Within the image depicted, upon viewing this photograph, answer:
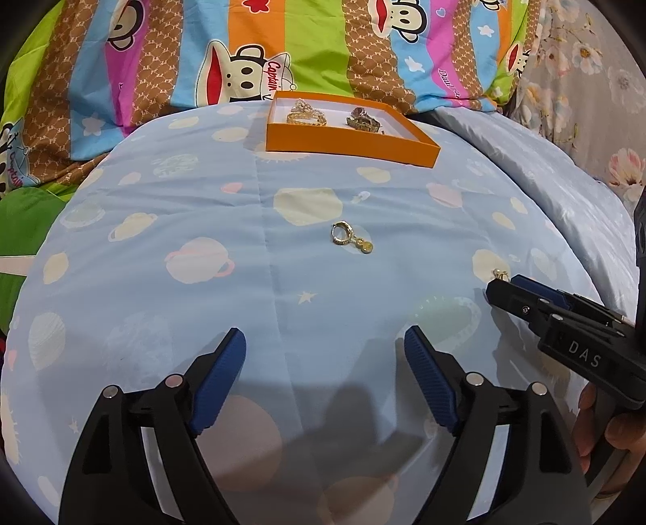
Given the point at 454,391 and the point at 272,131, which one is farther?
the point at 272,131

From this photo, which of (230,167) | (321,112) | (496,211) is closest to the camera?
(230,167)

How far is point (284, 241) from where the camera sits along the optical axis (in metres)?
0.164

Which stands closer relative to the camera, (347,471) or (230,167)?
(347,471)

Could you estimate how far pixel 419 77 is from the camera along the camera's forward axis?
489mm

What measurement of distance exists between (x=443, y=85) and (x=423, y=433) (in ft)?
2.545

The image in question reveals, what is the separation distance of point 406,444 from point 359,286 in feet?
0.310

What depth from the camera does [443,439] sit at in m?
0.092

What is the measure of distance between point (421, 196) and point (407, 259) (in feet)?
0.304

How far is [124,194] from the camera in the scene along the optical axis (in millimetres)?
179

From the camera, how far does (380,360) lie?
0.391 feet

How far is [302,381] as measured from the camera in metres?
0.108

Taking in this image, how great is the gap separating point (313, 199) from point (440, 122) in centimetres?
49.3

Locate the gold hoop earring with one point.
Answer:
(350,239)

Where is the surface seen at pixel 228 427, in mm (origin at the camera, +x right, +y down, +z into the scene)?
(-43, 74, 88)

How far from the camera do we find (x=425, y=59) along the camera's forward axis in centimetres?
48.8

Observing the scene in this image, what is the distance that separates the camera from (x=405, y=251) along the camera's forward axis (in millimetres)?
172

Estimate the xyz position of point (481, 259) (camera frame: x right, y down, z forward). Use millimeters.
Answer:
(134, -3, 180)
